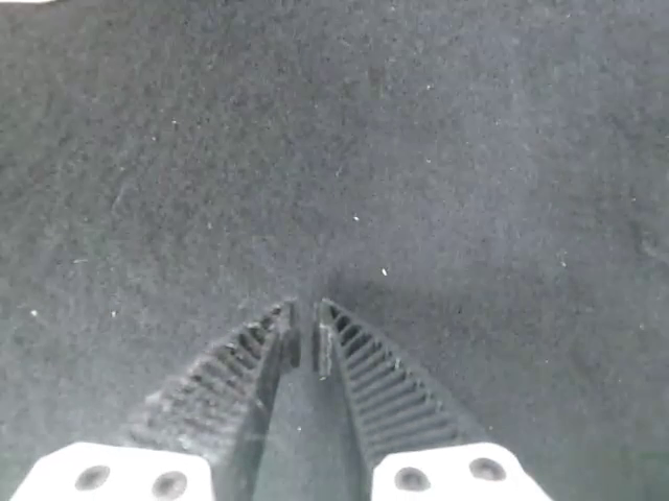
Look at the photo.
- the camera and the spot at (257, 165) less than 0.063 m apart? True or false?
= False
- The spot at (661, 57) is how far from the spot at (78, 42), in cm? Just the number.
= 17
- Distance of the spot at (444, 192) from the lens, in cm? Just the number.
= 14
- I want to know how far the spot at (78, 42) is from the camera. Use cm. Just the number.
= 14
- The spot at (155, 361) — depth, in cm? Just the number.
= 14
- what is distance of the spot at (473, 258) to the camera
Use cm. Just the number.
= 14
